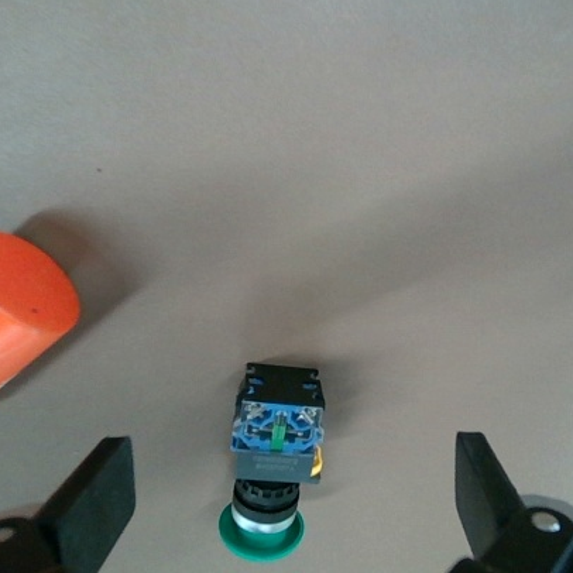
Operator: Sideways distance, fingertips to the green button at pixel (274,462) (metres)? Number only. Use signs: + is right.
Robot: -0.013
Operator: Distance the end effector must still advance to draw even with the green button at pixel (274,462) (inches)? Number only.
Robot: 2.1
